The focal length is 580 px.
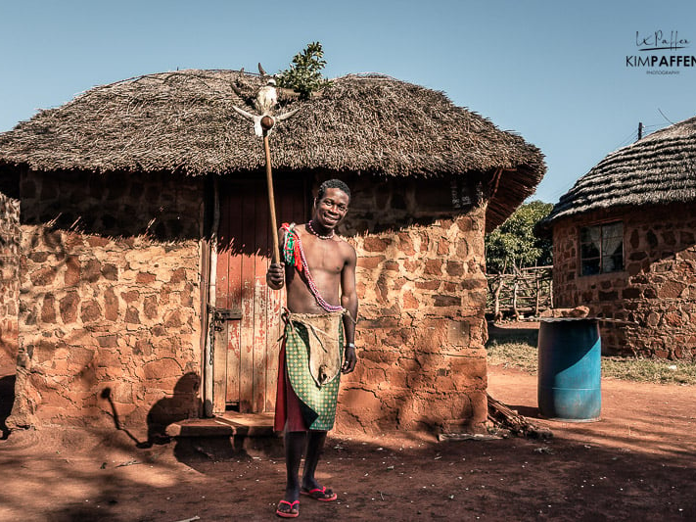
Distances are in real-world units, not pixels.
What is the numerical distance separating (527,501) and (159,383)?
3.21 meters

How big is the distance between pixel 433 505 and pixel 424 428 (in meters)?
1.72

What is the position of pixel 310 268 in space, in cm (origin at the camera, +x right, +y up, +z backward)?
(-22, -5, -342)

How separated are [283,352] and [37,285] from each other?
3.13m

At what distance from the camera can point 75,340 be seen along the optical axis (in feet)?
17.1

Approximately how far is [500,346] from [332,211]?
394 inches

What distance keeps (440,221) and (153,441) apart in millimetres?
3180

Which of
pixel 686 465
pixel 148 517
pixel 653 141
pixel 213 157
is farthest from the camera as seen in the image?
pixel 653 141

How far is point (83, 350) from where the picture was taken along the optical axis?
521 cm

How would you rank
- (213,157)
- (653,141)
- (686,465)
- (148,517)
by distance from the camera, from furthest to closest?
(653,141) → (213,157) → (686,465) → (148,517)

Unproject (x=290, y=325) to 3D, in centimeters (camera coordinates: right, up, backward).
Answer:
(-34, -37, -337)

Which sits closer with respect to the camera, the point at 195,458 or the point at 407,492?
the point at 407,492

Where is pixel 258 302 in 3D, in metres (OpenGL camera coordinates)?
(-0.84, -0.39, -5.45)

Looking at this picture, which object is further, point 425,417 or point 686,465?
point 425,417

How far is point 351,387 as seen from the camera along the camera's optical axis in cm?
516

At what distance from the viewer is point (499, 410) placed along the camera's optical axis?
5436 mm

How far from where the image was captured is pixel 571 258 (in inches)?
462

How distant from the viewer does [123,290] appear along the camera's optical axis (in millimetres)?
5244

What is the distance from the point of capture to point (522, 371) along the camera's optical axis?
33.3ft

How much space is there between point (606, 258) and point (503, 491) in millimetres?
8380

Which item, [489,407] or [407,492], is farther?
[489,407]

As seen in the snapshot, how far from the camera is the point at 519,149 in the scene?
522 centimetres

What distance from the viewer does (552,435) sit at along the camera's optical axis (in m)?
5.17
